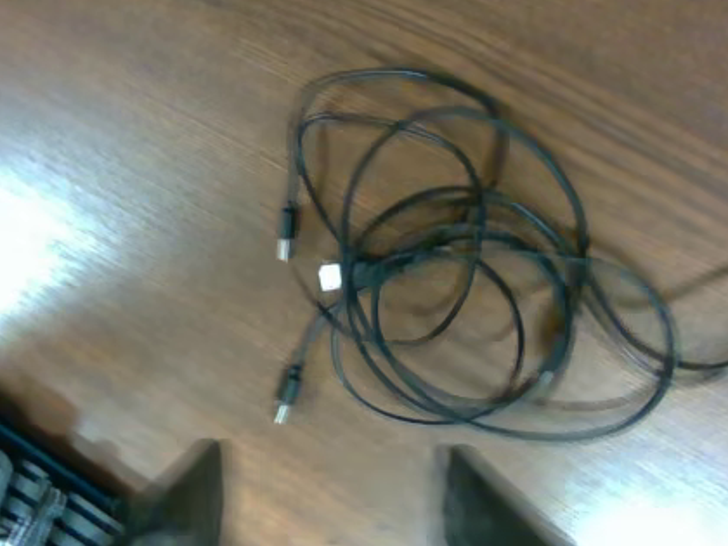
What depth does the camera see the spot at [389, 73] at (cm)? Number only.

29.3

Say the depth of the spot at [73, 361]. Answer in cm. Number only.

37.5

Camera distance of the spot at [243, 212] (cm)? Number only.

32.7

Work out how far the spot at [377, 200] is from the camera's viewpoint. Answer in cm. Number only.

30.7

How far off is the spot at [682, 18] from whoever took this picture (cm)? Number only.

26.0

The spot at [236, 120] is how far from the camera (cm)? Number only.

31.9

